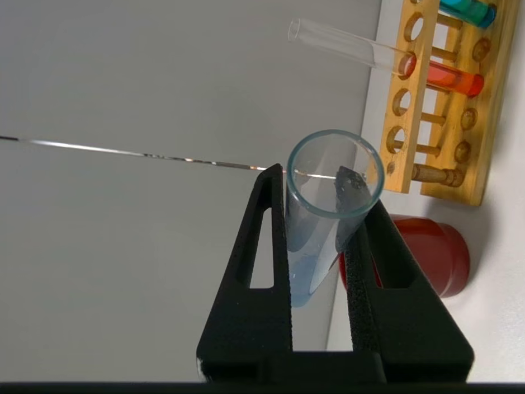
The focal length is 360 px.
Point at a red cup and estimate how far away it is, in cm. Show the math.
Pixel: (435, 242)
Opposite edges: (420, 217), (462, 288)
Size in the image = √((462 - 420)² + (288 - 217)²) = 82 px
Physical size ≈ 7.2 cm
Distance from the camera = focal length × physical size / size in the image = 360 × 7.2 / 82 = 31.6 cm
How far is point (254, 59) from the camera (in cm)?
45.6
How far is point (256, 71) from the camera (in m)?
0.46
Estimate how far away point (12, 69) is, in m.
0.38
